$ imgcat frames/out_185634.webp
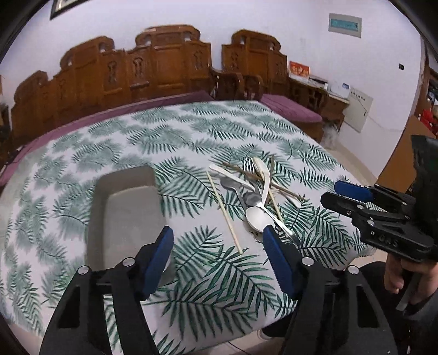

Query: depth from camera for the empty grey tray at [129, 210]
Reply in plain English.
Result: I'd estimate 11.1 inches.
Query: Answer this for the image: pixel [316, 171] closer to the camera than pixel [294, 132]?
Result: Yes
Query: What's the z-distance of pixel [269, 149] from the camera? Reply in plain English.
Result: Depth: 18.2 inches.
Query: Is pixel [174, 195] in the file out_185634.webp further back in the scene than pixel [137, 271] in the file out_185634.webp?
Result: Yes
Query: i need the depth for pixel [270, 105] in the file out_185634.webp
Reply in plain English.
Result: Roughly 40.8 inches.
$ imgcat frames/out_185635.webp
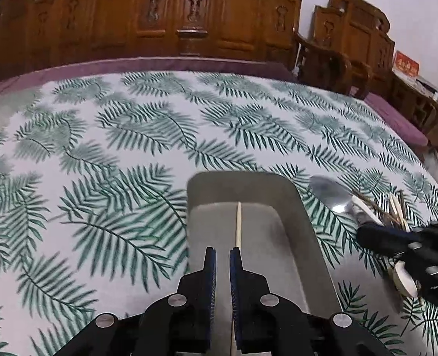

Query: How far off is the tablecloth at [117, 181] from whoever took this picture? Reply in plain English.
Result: Depth: 11.8 inches.
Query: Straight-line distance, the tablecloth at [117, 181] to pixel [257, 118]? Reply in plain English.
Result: Close to 11.9 inches.
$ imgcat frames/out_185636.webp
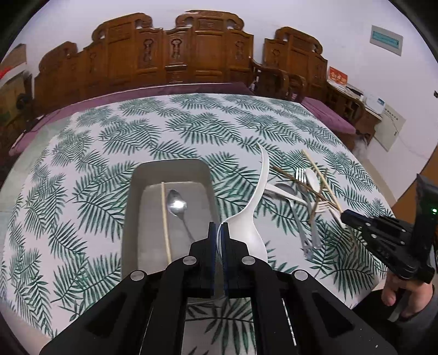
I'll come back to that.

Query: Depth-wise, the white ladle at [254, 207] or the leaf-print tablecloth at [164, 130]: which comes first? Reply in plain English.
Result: I'd say the white ladle.
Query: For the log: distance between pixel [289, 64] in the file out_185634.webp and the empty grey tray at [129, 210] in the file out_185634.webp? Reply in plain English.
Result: Roughly 75.1 inches.
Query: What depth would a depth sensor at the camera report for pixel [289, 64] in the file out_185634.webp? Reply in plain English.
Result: Estimated at 51.8 inches.
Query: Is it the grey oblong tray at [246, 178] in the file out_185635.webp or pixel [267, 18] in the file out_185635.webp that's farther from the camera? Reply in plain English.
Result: Pixel [267, 18] in the file out_185635.webp, it's more distant.
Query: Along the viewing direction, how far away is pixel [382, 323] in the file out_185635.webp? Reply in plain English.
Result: Looks like 7.4 inches.
